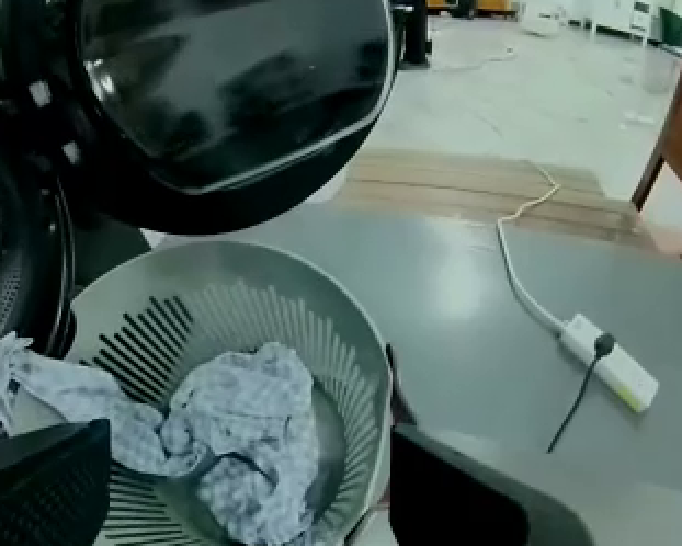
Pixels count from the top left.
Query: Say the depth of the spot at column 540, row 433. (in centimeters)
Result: Maybe 46.1 cm.
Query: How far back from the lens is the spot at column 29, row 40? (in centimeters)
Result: It's roughly 15.7 cm from the lens.
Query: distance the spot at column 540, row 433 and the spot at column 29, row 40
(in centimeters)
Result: About 76.2 cm, straight-line.
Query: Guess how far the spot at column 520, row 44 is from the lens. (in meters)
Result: It's 3.111 m away.
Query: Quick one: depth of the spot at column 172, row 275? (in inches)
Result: Maybe 13.9 in.
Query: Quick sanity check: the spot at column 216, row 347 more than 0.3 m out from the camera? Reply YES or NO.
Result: YES
